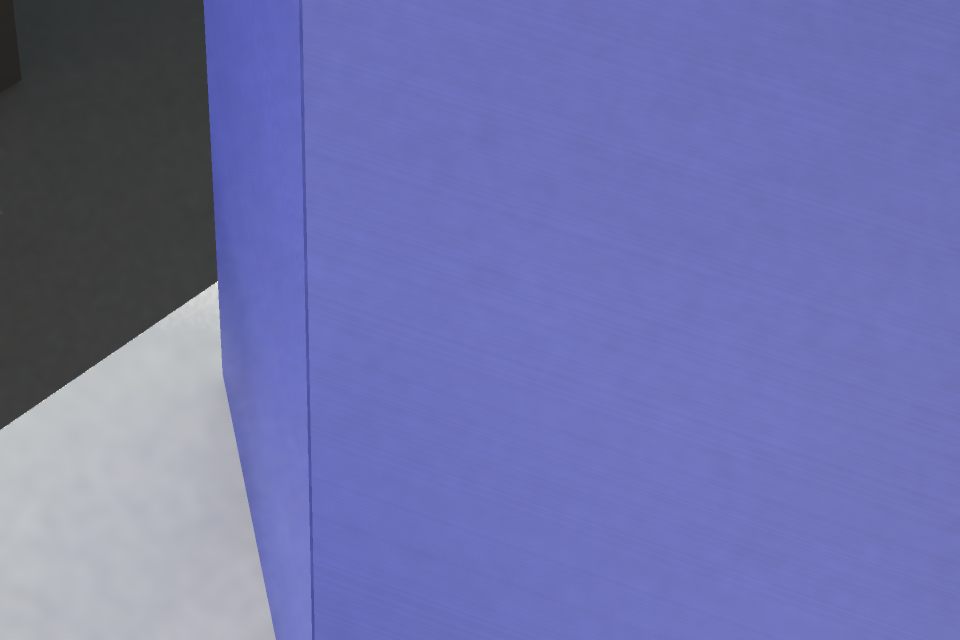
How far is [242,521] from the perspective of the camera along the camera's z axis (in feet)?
3.814

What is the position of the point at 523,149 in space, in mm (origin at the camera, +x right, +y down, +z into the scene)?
(12, -47, 752)

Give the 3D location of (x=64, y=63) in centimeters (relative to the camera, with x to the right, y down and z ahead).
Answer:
(-38.2, -23.6, 248.5)

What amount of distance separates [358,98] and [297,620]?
0.300m

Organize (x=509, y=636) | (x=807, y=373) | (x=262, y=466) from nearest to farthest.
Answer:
1. (x=807, y=373)
2. (x=509, y=636)
3. (x=262, y=466)

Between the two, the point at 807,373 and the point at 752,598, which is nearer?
the point at 807,373

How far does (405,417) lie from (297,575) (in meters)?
0.159

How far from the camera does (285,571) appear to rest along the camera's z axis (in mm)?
1032

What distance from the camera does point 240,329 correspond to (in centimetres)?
110.0

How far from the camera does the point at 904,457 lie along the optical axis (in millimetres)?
767

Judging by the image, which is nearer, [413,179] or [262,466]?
[413,179]

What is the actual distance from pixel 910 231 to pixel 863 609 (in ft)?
0.493

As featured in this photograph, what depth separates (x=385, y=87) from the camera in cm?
75.8

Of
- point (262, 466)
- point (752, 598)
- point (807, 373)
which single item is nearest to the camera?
point (807, 373)

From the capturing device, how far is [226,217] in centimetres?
110.1

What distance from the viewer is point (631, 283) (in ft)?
2.518

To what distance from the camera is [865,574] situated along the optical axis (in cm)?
80.5

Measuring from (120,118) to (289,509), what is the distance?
148.9 cm

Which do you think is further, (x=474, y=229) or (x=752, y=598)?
(x=752, y=598)

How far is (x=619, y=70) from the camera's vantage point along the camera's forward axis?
719mm

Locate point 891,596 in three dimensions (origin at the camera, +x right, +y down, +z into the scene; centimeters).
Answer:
(12.3, 8.2, 80.6)

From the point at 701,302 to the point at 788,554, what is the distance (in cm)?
9.7

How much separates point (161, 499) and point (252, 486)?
0.054 meters
